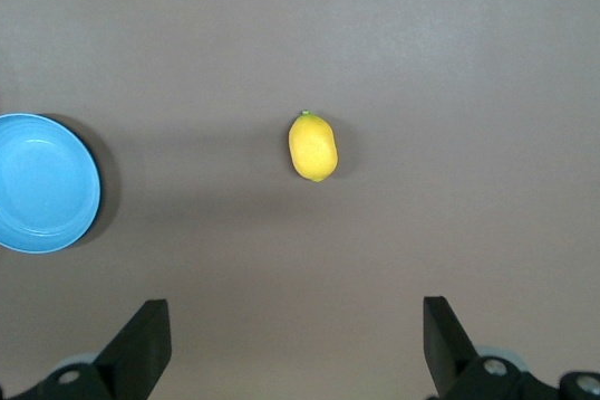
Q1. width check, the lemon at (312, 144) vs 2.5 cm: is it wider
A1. Yes

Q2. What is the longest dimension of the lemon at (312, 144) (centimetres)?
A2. 9.5 cm

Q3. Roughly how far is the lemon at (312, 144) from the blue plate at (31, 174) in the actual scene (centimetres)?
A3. 41.0 cm

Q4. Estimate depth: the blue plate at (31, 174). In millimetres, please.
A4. 608 mm

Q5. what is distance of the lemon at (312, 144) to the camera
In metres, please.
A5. 0.540 m

